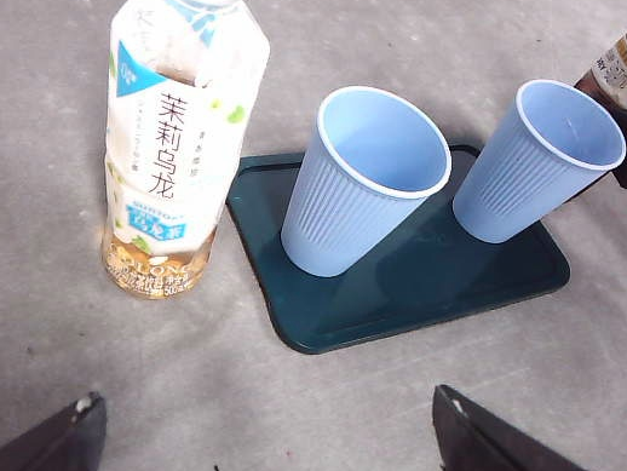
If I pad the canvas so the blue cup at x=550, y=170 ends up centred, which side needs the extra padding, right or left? Right.
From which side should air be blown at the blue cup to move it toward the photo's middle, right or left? Right.
